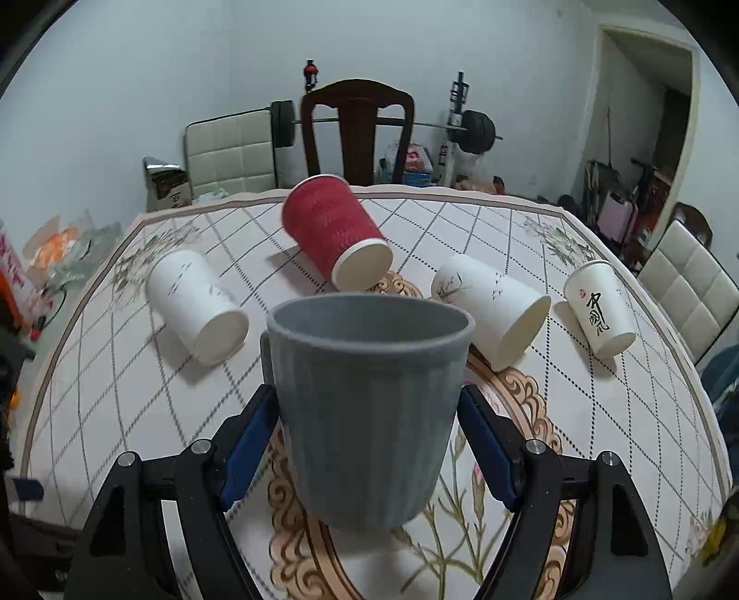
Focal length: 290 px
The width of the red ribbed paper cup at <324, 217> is 69 millimeters.
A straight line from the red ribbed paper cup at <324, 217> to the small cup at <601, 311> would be 288 millimeters long.
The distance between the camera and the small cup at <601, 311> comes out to 211 millimeters.
